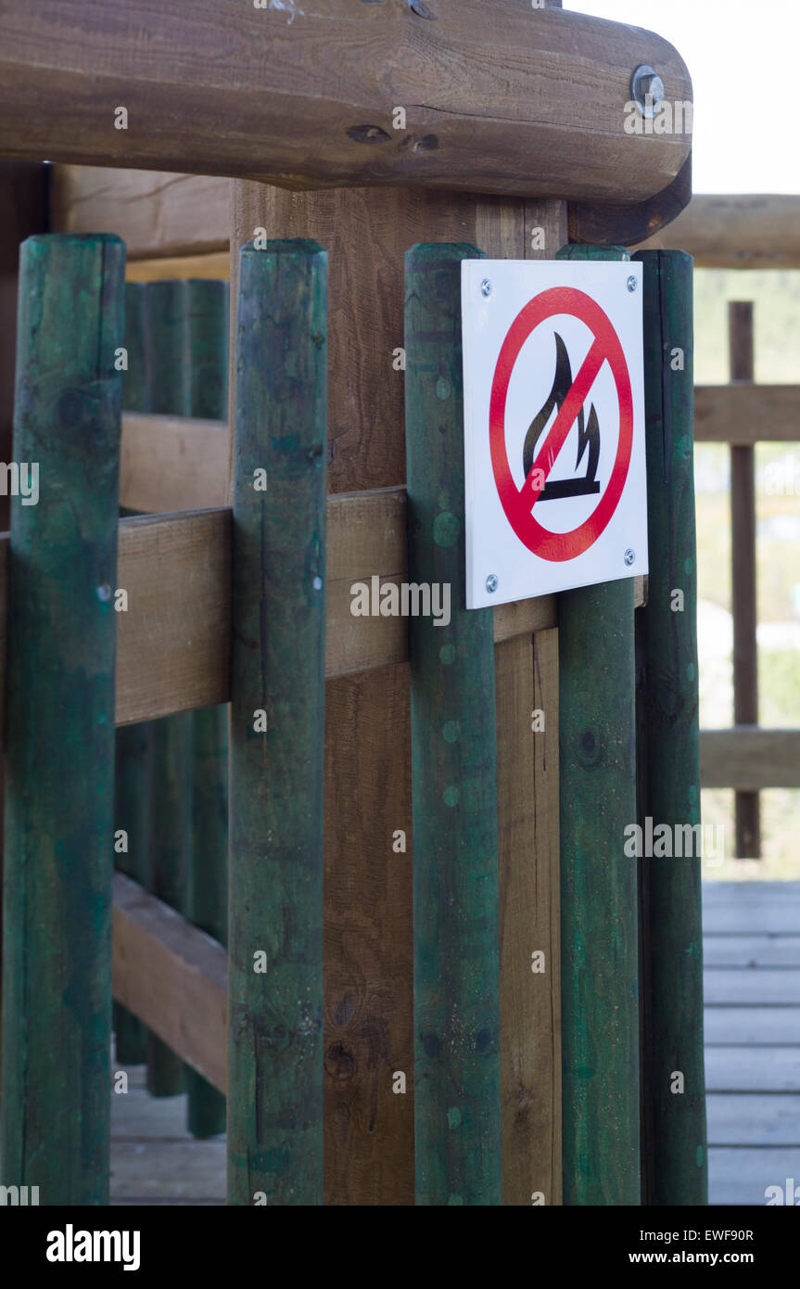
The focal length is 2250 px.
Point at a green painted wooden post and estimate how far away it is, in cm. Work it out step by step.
Pixel: (451, 767)
Edge pixels: (432, 245), (463, 1199)
Size in pixels = √((463 - 432)² + (1199 - 245)²) = 955 px
True size ≈ 60.3 cm
Distance from the camera = focal length · true size / size in pixels = 2250 · 60.3 / 955 = 142.1 cm
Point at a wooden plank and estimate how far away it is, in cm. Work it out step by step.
Pixel: (280, 730)
Edge pixels: (273, 1200), (286, 247)
Size in pixels = √((286 - 273)² + (1200 - 247)²) = 953 px
True size ≈ 55.1 cm
Distance from the camera = focal length · true size / size in pixels = 2250 · 55.1 / 953 = 130.1 cm
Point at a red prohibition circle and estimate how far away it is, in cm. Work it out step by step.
Pixel: (498, 420)
Edge pixels: (554, 559), (567, 287)
Size in pixels = √((567 - 554)² + (559 - 287)²) = 272 px
True size ≈ 18.1 cm
Distance from the camera = focal length · true size / size in pixels = 2250 · 18.1 / 272 = 149.7 cm
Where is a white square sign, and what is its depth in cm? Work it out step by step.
Pixel: (552, 427)
Edge pixels: (546, 592), (554, 261)
Size in pixels = √((554 - 546)² + (592 - 261)²) = 331 px
True size ≈ 21.8 cm
Distance from the camera = focal length · true size / size in pixels = 2250 · 21.8 / 331 = 148.2 cm
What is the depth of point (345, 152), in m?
1.344
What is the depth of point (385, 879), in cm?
151.9
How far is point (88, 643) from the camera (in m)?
1.192
